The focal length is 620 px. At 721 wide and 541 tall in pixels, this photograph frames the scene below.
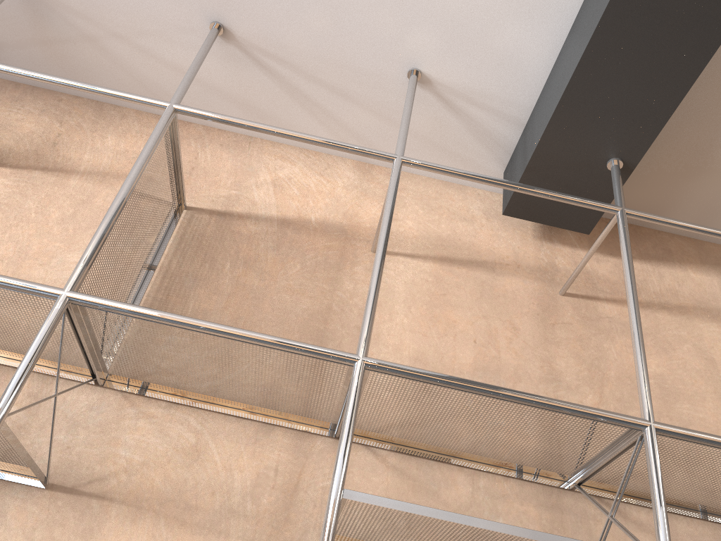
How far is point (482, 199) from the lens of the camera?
201 centimetres

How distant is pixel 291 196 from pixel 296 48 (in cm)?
43

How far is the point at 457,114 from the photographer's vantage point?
1.83 meters

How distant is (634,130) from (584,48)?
27 centimetres

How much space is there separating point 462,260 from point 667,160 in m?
0.67

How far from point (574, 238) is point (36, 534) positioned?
1.64 metres

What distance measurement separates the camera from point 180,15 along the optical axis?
1724 mm

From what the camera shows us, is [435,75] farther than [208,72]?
No

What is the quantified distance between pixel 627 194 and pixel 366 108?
0.86m

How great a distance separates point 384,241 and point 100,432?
2.49 ft

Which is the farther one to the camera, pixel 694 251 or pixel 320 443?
pixel 694 251

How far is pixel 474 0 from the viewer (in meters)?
1.56

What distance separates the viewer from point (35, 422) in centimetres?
138

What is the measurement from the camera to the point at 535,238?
6.38ft

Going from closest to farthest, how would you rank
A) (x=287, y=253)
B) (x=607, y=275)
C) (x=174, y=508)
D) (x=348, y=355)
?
(x=348, y=355)
(x=174, y=508)
(x=287, y=253)
(x=607, y=275)

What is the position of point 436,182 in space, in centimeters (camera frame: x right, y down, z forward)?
(25, -28, 203)

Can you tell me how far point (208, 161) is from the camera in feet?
6.33

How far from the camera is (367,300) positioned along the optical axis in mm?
1257

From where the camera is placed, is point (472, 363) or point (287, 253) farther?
point (287, 253)

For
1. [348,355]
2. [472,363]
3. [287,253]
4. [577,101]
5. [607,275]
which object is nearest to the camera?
[348,355]

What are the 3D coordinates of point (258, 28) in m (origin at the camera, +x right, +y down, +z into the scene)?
(-0.28, -0.66, 1.72)

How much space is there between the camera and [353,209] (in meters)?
1.90

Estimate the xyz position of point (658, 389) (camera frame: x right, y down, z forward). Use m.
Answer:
(0.80, 0.32, 1.68)
